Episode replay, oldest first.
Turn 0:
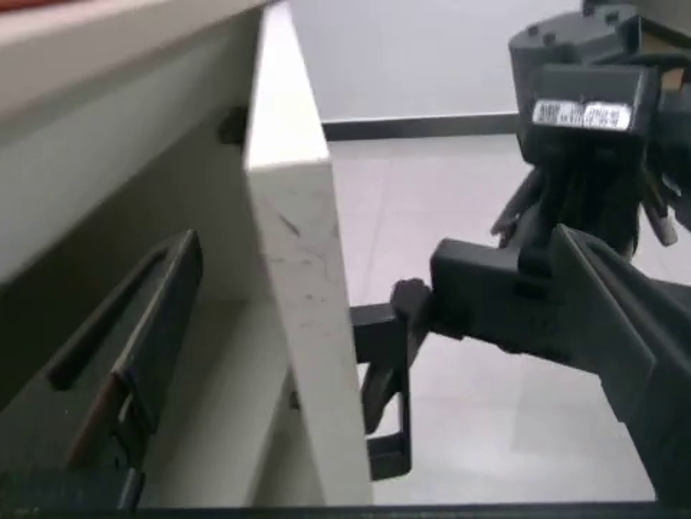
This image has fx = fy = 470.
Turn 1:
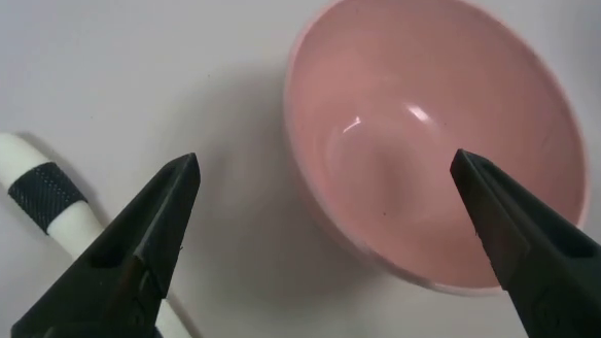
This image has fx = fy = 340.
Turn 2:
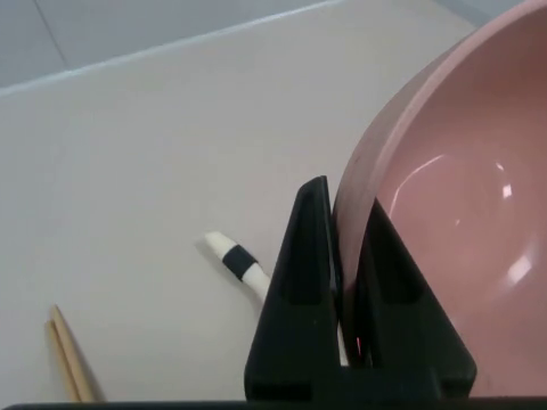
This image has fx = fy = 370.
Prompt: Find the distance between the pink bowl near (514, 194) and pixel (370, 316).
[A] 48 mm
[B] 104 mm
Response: [B]

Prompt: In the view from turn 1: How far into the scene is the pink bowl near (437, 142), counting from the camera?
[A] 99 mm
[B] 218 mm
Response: [B]

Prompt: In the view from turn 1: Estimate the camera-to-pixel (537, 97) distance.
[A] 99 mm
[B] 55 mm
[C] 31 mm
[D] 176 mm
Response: [D]

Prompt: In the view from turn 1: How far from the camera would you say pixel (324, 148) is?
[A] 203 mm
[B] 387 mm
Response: [A]

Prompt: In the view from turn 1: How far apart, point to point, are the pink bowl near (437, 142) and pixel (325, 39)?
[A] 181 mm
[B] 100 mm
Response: [B]

